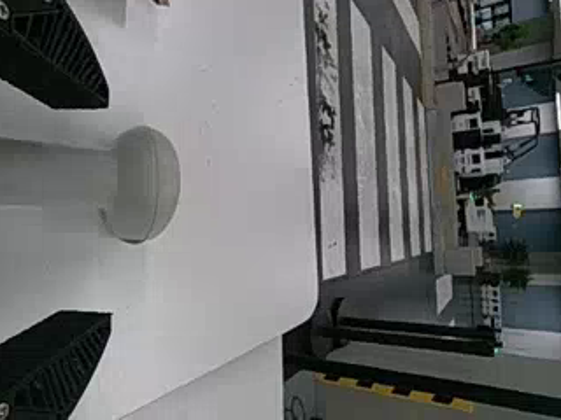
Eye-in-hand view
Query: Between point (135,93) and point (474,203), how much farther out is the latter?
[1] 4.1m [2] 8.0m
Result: 2
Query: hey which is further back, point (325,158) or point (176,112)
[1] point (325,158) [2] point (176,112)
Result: 1
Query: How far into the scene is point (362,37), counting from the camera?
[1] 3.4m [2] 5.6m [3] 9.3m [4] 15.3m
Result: 1
